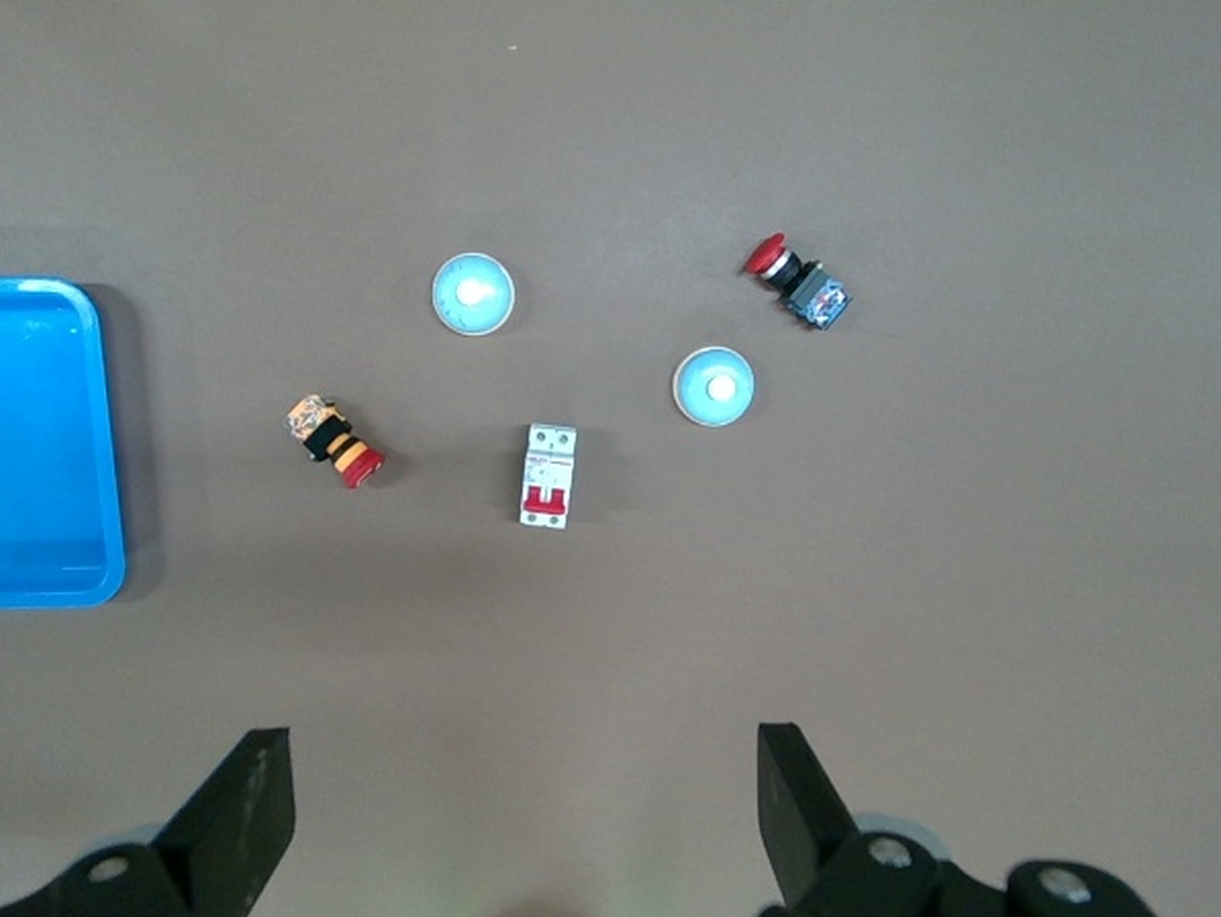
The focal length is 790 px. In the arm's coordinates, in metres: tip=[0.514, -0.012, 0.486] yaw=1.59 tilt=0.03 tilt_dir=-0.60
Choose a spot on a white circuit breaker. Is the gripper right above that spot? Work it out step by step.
White circuit breaker: pixel (552, 444)
Spot straight below the gripper: (567, 448)
Error right in the picture ≈ -0.011 m
Error up in the picture ≈ 0.003 m
Picture right, in the arm's axes = (cos(yaw), sin(yaw)) = (cos(1.59), sin(1.59)) = (-0.019, 1.000)
Picture up, in the arm's axes = (-sin(yaw), cos(yaw)) = (-1.000, -0.019)
Move = error right · picture right + error up · picture up = -0.011 · (-0.019, 1.000) + 0.003 · (-1.000, -0.019) = (-0.003, -0.011) m
Target = tip + move = (0.514, -0.012) + (-0.003, -0.011) = (0.511, -0.023) m
Length of the move = √((-0.003)² + (-0.011)²) = 0.011 m
Lined up (within 0.02 m)? 0.011 < 0.02, so yes
